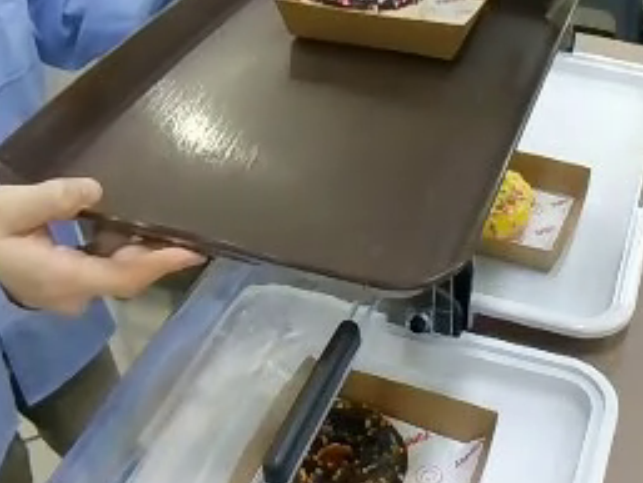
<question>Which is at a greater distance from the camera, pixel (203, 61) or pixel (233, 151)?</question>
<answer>pixel (203, 61)</answer>
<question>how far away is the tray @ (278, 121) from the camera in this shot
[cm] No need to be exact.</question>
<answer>57 centimetres</answer>
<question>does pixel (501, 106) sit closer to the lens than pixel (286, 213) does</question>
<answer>no</answer>
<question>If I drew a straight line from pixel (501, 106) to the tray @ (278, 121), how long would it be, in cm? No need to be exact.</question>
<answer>15 centimetres</answer>
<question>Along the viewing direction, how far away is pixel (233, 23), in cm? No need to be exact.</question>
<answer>68 centimetres</answer>
